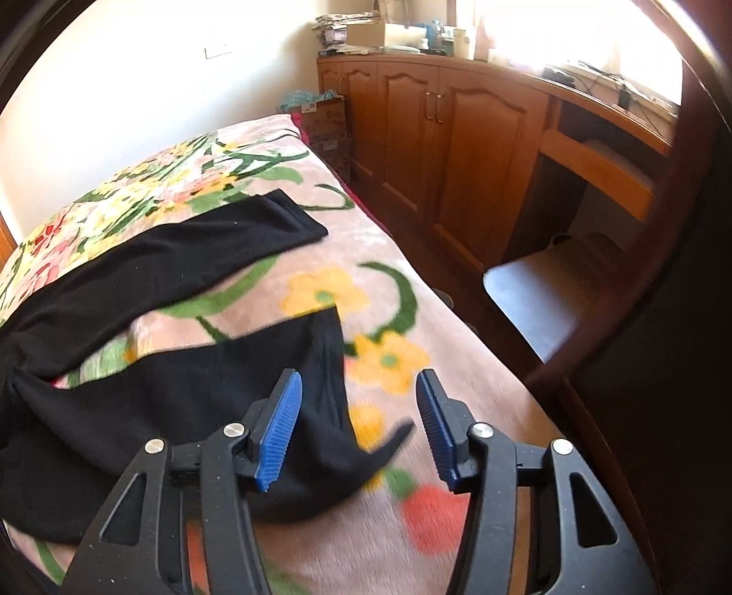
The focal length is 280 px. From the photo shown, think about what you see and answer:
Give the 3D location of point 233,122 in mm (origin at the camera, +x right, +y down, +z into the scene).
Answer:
(-743, -1114, 1303)

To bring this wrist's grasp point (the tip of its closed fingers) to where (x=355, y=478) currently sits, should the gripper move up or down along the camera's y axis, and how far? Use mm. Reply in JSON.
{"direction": "down", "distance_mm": 81}

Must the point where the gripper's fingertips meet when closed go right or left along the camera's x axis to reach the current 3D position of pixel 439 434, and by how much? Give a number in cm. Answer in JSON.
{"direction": "right", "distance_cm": 2.5}

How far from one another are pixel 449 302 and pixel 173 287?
2.787ft

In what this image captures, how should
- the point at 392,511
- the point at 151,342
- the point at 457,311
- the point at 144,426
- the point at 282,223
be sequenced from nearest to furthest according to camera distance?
the point at 392,511 → the point at 144,426 → the point at 151,342 → the point at 282,223 → the point at 457,311

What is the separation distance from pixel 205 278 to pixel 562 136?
0.720 m

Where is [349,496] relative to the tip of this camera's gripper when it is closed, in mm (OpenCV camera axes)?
(-7, 96, 38)

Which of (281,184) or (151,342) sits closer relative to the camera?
(151,342)

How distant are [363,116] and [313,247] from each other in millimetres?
1165

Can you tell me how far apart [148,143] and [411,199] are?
153.9cm

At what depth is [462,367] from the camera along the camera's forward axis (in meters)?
0.249

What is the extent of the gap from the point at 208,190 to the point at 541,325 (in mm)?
622

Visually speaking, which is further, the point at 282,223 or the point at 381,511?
the point at 282,223

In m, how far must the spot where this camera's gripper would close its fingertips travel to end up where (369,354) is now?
0.129

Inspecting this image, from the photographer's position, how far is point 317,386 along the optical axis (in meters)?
0.222

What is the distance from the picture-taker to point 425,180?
0.961 m

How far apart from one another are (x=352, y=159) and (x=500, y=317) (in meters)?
1.408

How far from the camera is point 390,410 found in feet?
0.717

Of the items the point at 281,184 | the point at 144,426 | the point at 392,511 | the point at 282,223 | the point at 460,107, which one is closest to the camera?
the point at 392,511

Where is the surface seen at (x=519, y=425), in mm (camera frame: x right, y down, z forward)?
(140, 100, 200)

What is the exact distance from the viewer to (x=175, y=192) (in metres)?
0.495

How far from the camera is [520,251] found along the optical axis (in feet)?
2.536

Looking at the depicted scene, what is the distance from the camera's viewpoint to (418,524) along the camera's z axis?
5.89 inches

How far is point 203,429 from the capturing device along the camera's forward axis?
0.192 m

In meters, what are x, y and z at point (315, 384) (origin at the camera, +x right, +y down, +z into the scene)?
(-0.034, 0.062, 0.223)

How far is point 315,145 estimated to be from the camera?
1.318 meters

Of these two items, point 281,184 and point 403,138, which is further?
point 403,138
